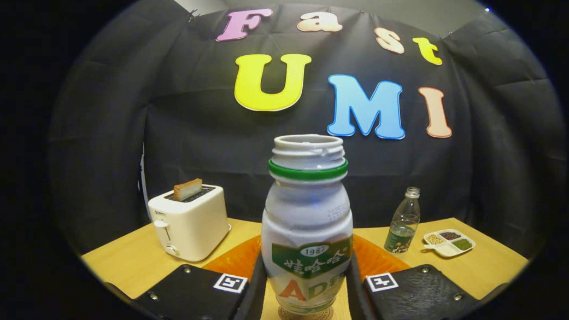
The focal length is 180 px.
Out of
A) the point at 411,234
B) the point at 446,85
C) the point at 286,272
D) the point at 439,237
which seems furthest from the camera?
the point at 446,85

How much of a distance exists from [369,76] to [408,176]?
511 millimetres

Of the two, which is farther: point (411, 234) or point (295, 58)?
point (295, 58)

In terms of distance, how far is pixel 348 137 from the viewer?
625mm

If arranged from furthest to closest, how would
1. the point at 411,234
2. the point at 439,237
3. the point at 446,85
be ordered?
the point at 446,85, the point at 439,237, the point at 411,234

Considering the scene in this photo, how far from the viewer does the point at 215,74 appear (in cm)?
64.8

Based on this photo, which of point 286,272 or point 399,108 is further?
point 399,108

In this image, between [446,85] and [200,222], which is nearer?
[200,222]

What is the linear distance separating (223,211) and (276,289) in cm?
36.8

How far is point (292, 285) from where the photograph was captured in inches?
3.48

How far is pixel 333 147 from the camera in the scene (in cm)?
8.4

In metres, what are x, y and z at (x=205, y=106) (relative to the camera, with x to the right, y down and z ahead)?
(-0.324, -0.245, 0.648)

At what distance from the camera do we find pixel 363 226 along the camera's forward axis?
618 mm

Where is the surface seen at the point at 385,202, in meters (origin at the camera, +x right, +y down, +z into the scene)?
(0.397, 0.196, 0.613)

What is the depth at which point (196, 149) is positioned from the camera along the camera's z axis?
2.137 ft

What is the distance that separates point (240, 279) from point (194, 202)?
295 mm

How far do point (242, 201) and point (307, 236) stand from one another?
60.3 centimetres

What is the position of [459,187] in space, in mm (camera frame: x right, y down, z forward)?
(881, 159, 575)

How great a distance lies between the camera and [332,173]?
0.082 m

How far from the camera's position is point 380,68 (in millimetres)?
614

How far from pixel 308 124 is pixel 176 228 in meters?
0.550

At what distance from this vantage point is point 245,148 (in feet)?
2.107

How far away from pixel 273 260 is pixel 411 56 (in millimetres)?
1070
